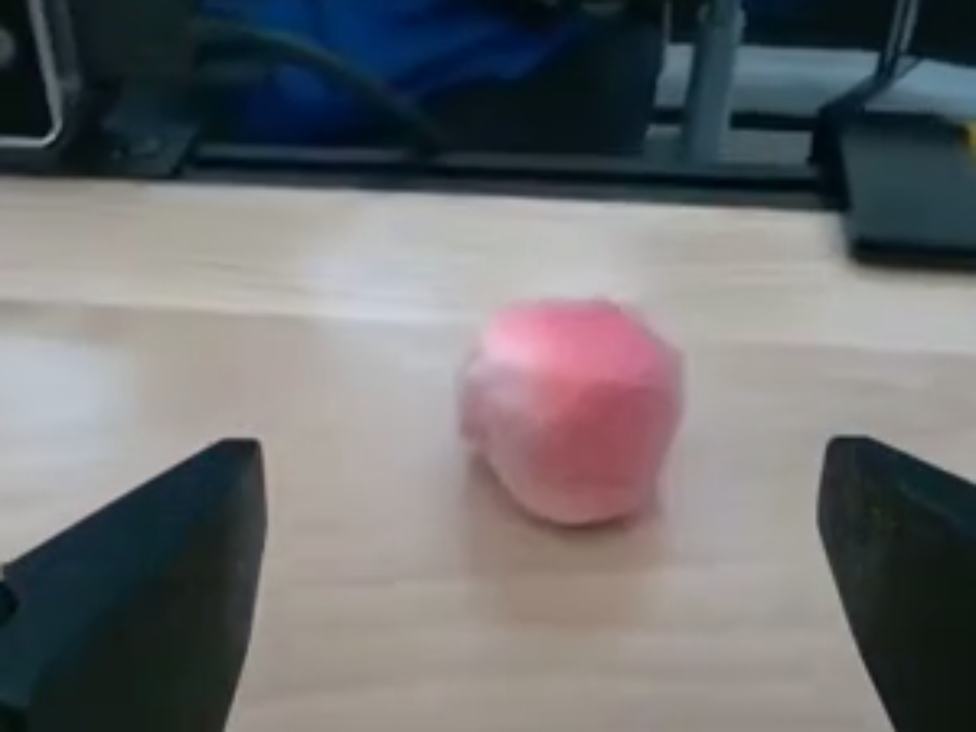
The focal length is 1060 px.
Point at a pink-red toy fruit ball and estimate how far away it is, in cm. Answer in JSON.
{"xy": [572, 367], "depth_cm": 13.5}
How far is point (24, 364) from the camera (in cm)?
17.9
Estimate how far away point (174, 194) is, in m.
0.22
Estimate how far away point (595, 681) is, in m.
0.13
